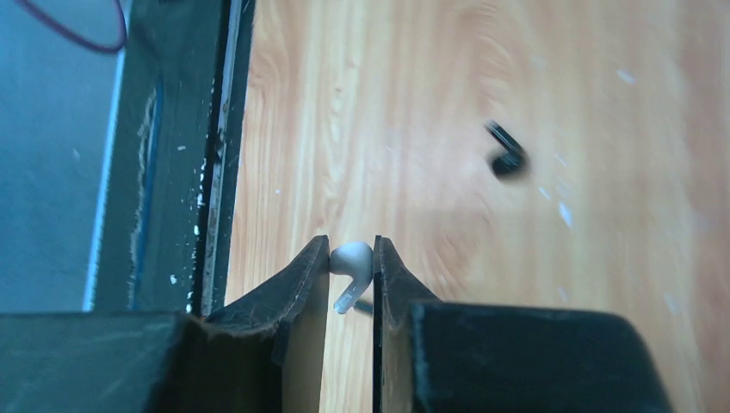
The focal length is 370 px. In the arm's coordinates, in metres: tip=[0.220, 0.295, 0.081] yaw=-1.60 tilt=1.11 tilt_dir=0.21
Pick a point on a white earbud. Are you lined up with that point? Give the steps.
White earbud: pixel (352, 261)
Going straight down, the gripper lands at: (401, 255)
Gap right in the picture: about 0.009 m (as if seen from straight overhead; perspective puts the point's pixel left of the landing spot)
Gap up in the picture: about -0.006 m
Picture right, in the arm's axes = (cos(yaw), sin(yaw)) = (cos(-1.60), sin(-1.60)) = (-0.029, -1.000)
Picture up, in the arm's axes = (-sin(yaw), cos(yaw)) = (1.000, -0.029)
Move = gap right * picture right + gap up * picture up = 0.009 * (-0.029, -1.000) + (-0.006) * (1.000, -0.029) = (-0.006, -0.009) m
Target = tip + move = (0.220, 0.295) + (-0.006, -0.009) = (0.214, 0.286) m
Length of the move = sqrt((-0.006)^2 + (-0.009)^2) = 0.011 m
Lined up (within 0.02 m)? 0.011 < 0.02, so yes
